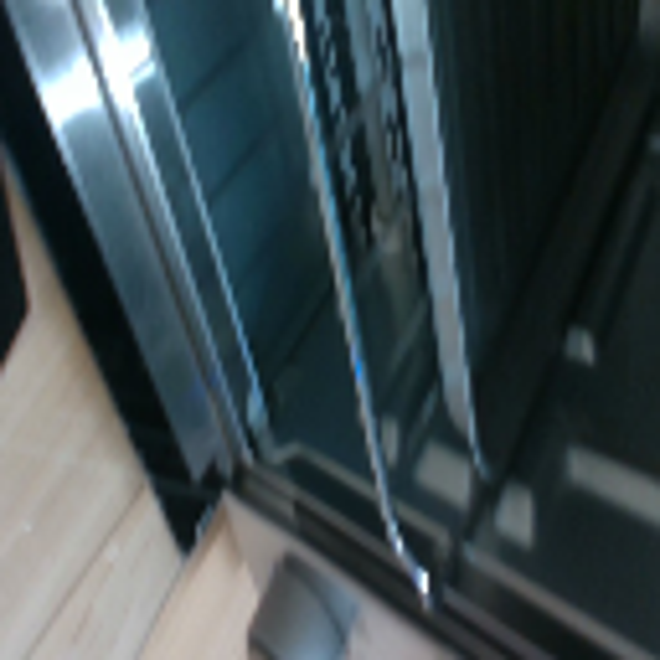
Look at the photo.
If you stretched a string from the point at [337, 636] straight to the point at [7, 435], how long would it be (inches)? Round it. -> 5
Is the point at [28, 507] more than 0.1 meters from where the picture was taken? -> Yes.
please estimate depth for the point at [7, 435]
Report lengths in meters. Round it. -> 0.19
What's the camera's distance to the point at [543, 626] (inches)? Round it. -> 6
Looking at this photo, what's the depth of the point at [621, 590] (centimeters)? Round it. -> 16
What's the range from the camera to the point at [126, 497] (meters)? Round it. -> 0.23
